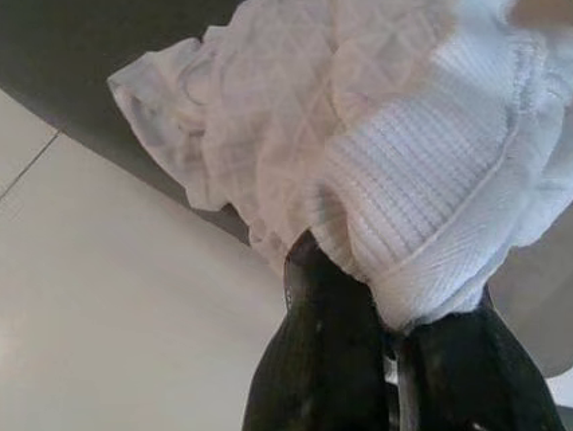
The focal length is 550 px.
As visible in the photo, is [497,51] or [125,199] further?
[125,199]

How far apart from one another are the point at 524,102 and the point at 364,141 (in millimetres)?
28

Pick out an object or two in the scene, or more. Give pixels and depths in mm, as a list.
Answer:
- garment [432,147]: 68 mm

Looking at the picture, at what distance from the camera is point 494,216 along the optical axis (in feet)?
0.221

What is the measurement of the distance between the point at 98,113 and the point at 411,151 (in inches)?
19.92

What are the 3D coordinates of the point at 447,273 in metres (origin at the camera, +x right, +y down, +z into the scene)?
(0.019, 0.007, 0.065)

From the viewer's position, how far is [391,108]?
7.0 centimetres

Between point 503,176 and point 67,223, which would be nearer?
point 503,176

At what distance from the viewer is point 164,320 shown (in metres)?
0.837

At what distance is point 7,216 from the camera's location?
900 millimetres

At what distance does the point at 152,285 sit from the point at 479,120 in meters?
0.821

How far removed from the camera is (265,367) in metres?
0.066

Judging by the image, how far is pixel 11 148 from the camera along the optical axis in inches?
36.46

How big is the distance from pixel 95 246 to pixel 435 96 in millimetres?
864

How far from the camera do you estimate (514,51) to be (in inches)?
3.21

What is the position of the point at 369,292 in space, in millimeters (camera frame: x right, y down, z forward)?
(10, 10, 68)

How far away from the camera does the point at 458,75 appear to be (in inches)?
2.87
